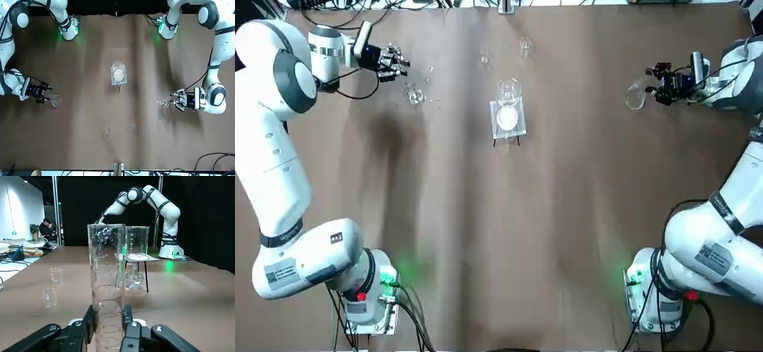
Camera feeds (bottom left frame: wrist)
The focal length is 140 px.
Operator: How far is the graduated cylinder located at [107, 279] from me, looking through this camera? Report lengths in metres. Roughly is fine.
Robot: I'd estimate 0.12 metres.
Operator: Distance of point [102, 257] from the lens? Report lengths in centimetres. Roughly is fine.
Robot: The depth is 12 centimetres.
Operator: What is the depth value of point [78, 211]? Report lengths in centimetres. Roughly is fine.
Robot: The depth is 154 centimetres.
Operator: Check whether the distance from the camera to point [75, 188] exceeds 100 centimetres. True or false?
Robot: true
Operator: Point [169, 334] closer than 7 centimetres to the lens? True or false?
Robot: false
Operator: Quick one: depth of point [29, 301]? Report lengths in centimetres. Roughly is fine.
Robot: Roughly 46 centimetres from the viewpoint.
